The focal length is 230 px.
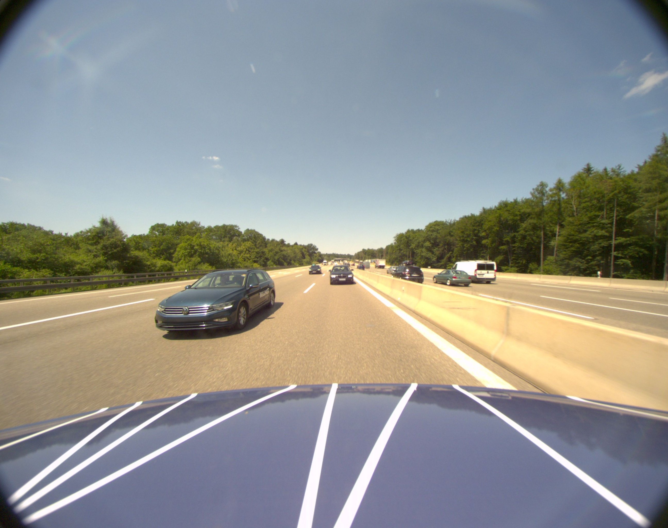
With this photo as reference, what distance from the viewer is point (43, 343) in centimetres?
552

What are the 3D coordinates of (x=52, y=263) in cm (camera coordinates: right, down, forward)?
(-2572, -30, 2130)

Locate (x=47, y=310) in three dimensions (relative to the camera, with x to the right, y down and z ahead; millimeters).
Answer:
(-12169, 1869, 9932)

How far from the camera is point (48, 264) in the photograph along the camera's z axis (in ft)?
68.6

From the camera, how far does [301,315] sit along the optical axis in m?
7.67

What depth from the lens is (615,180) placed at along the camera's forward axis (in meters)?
43.5

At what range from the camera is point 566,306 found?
10.8 m

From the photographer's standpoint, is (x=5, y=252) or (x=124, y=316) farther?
(x=5, y=252)

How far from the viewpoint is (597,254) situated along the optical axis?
49.6 metres

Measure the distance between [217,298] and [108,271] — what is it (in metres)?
28.6

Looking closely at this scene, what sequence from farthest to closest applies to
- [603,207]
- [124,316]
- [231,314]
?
[603,207], [124,316], [231,314]

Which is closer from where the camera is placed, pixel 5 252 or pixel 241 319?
pixel 241 319

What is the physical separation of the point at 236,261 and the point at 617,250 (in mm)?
79521

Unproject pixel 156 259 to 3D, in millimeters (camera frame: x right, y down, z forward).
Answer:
(-25428, -1002, 33422)

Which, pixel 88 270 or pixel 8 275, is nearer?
pixel 8 275

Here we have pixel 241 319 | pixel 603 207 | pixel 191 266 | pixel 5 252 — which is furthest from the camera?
pixel 603 207

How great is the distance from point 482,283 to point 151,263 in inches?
1446

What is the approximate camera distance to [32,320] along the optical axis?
26.6 ft

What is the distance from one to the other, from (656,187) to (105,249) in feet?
254

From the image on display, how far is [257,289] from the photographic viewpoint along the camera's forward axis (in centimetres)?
661

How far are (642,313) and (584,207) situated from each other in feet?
189

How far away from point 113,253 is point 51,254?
495 centimetres

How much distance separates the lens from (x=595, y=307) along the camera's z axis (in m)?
10.7
